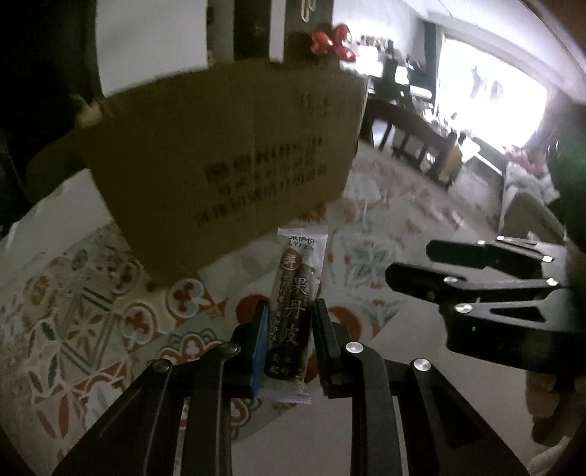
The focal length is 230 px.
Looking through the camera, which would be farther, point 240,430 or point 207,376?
point 240,430

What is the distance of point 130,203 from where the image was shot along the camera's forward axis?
10.6 cm

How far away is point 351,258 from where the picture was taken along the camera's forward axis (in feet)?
0.683

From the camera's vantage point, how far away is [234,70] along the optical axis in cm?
9.1

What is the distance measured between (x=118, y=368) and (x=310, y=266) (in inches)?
6.86

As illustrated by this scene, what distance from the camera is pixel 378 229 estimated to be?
0.236 m

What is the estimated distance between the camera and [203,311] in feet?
0.545

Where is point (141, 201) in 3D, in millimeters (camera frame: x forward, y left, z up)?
(111, 88, 29)

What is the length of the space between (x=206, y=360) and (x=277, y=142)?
142 millimetres

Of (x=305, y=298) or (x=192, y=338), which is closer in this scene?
(x=305, y=298)

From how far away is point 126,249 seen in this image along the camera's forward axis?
0.201 meters

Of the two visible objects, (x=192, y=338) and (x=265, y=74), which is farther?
(x=192, y=338)

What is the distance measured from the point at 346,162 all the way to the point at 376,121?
42.9cm

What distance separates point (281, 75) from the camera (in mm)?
110

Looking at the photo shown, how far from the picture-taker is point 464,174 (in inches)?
80.54

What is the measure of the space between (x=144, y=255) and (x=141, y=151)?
0.076 m

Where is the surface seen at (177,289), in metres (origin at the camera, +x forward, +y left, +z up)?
(0.176, 0.098, -0.035)
